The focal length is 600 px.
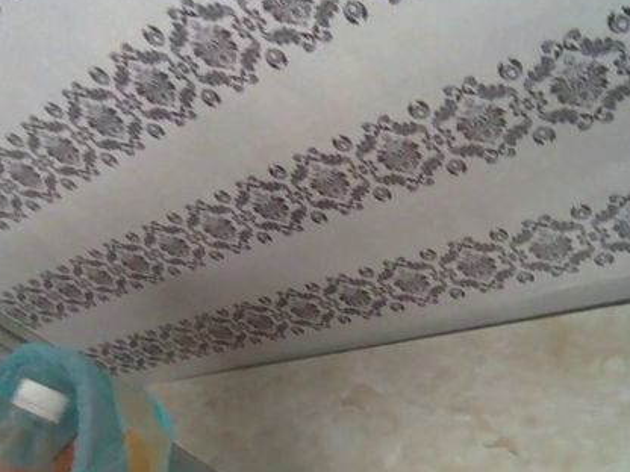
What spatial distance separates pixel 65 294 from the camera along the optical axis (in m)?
0.660

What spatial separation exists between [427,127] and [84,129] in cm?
26.3

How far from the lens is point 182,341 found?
2.284 ft

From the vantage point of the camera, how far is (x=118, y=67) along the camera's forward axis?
417mm

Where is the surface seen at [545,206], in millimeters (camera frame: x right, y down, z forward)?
(166, -20, 448)

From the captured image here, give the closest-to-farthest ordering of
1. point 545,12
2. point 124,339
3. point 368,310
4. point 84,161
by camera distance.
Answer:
point 545,12
point 84,161
point 368,310
point 124,339

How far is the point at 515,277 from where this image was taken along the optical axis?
510mm

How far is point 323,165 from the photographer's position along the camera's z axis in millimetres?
455

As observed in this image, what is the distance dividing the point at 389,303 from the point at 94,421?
1.081ft

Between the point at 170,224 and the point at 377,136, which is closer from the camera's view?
the point at 377,136

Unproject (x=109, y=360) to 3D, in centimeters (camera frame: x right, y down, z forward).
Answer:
(-27.6, 16.7, 77.0)

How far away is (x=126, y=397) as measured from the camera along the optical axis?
321 millimetres

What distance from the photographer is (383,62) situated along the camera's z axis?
1.256 feet

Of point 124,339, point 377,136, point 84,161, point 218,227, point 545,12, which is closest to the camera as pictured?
point 545,12

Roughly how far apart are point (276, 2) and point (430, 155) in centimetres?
14.8

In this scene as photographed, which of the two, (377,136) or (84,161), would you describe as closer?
(377,136)

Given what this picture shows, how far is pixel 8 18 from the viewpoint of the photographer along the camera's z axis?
40.0 centimetres

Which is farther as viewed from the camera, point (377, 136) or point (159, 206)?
point (159, 206)

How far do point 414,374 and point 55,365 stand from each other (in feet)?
1.100

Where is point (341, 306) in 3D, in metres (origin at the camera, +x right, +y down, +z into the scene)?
(0.025, 0.070, 0.585)

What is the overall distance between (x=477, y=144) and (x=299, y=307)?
0.851ft

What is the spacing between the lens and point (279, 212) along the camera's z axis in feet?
1.646

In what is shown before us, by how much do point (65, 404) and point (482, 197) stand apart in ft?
1.050
